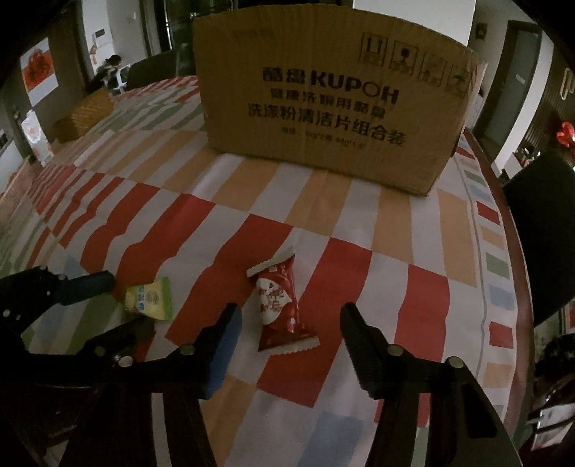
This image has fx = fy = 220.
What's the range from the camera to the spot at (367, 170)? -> Maybe 185 mm.
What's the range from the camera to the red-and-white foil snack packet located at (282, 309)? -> Maybe 118 mm.
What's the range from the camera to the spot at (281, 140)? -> Maybe 186 mm.
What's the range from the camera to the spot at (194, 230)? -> Maybe 168 mm.
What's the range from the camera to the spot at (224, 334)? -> Maybe 88 mm.
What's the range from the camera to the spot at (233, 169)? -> Maybe 207 mm.
